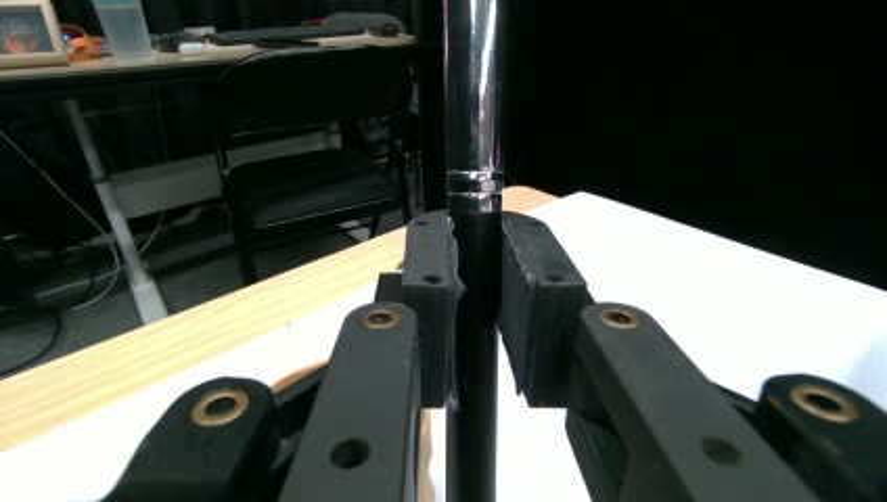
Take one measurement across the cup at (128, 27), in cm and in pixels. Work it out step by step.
Real size ≈ 7.9 cm
Endpoints: (105, 33), (145, 23)
Size in the image = √((145 - 105)² + (33 - 23)²) = 41 px
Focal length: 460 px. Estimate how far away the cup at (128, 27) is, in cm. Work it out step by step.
Depth = focal length · real size / size in the image = 460 · 7.9 / 41 = 88.6 cm
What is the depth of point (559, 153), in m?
1.181
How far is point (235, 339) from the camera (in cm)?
34.2
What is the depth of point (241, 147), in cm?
146.1
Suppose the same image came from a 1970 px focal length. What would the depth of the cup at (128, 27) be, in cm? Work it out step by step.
Depth = focal length · real size / size in the image = 1970 · 7.9 / 41 = 379.6 cm
